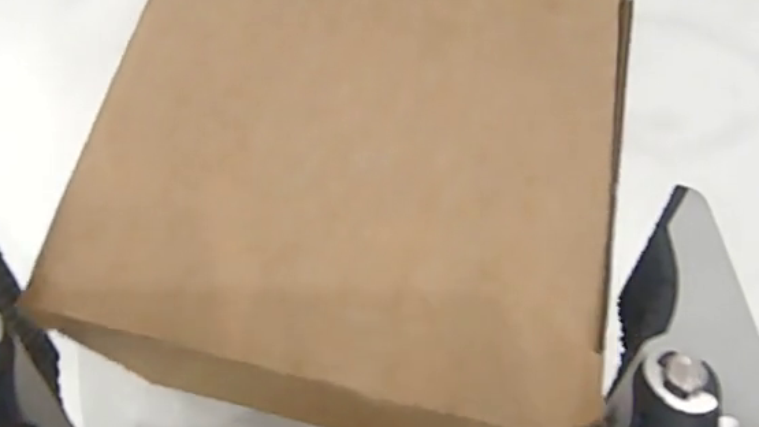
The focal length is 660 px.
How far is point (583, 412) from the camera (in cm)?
8.5
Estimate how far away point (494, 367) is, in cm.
8.8
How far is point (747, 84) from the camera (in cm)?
20.5
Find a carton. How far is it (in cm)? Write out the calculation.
Pixel: (346, 153)
Edges: (114, 75), (614, 206)
Apparent span = √((614 - 114)² + (206 - 75)²) = 517 px
True span ≈ 8.3 cm
Distance = focal length × true span / apparent span = 660 × 8.3 / 517 = 10.6 cm
